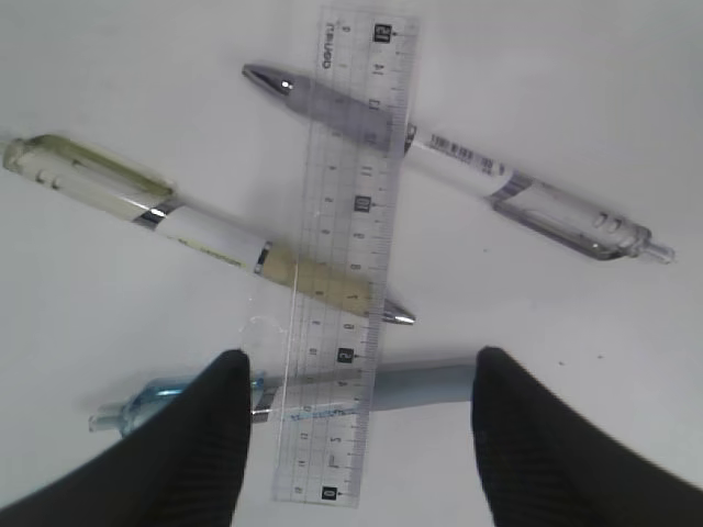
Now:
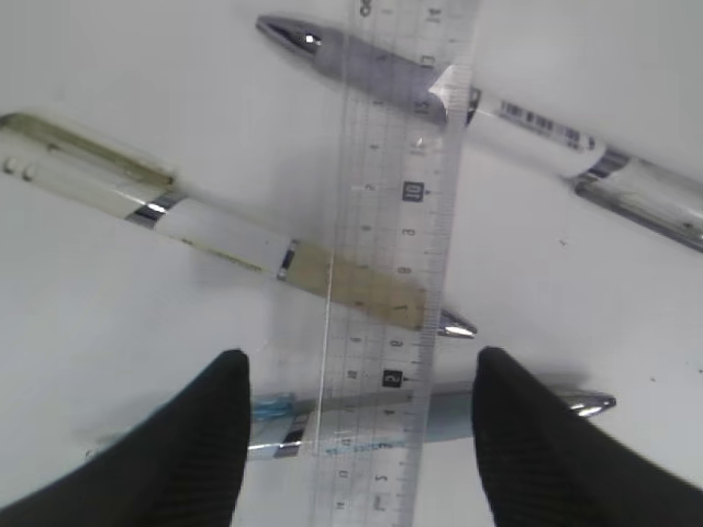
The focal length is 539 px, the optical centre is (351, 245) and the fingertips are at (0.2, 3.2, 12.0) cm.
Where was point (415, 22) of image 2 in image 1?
[365, 74]
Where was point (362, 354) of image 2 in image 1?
[321, 334]
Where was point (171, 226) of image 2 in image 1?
[170, 228]
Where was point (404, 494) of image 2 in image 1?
[354, 453]
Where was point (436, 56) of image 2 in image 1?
[381, 100]
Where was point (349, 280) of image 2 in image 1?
[311, 274]
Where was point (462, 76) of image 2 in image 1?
[401, 116]
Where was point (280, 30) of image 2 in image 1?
[261, 76]
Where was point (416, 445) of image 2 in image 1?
[364, 411]
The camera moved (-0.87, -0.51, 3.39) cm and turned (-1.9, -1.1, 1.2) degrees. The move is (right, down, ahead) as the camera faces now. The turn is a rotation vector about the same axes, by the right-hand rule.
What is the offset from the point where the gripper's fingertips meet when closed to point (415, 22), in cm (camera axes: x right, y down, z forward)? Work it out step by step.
Match in image 1: (365, 74)
Lens distortion: small
Without the rotation = (365, 74) rotated by (1.9, 1.1, -1.2) degrees = (372, 54)
Parallax in x = 372 - 415 = -43 px
Pixels from centre = 372 - 351 = 21 px
Depth = (focal length · move right - pixels from centre · move ahead) / parallax = (539 · (-0.87) - 21 · 3.39) / (-43) = (-468.93 - 71.19) / (-43) = -540.12 / (-43) = 12.6 cm
Right of the camera = (x - centre x) · depth / focal length = (415 - 351) · 12.6 / 539 = 1.5 cm
Down from the camera = (y - centre y) · depth / focal length = (22 - 245) · 12.6 / 539 = -5.2 cm
From the fingertips = (right, down, depth) - fingertips = (1.5, -5.2, 12.6) - (0.2, 3.2, 12.0) = (1.3, -8.4, 0.6) cm
Would closing now pinch that exact spot? no
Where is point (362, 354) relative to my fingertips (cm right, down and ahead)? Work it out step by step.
Match in image 1: (321, 334)
Lens distortion: small
Without the rotation = (321, 334) rotated by (1.9, 1.1, -1.2) degrees = (333, 316)
Parallax in y = 316 - 354 = -38 px
Pixels from centre = 316 - 245 = 71 px
Depth = (focal length · move down - pixels from centre · move ahead) / parallax = (539 · (-0.51) - 71 · 3.39) / (-38) = (-274.89 - 240.69) / (-38) = -515.58 / (-38) = 13.6 cm
Right of the camera = (x - centre x) · depth / focal length = (362 - 351) · 13.6 / 539 = 0.3 cm
Down from the camera = (y - centre y) · depth / focal length = (354 - 245) · 13.6 / 539 = 2.8 cm
From the fingertips = (right, down, depth) - fingertips = (0.3, 2.8, 13.6) - (0.2, 3.2, 12.0) = (0.1, -0.4, 1.6) cm
Would closing now pinch that exact spot? no
